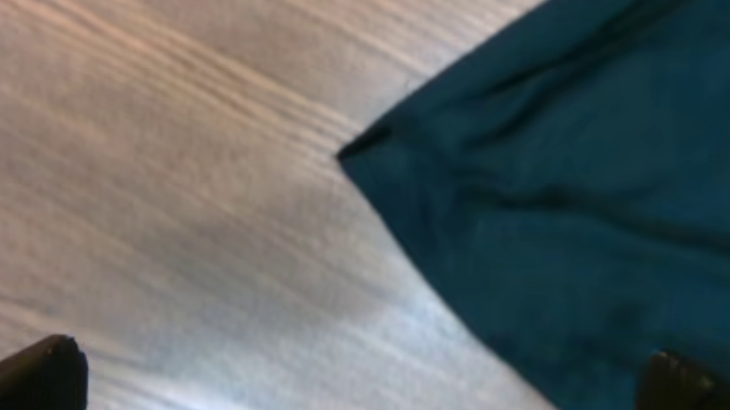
Align with the black garment at (648,186): left or right?
a) left
b) right

b) right

find the forward offset of the black garment at (648,186) from the fingertips along the approach axis
a) 20.7 centimeters
b) 9.6 centimeters

a) 20.7 centimeters

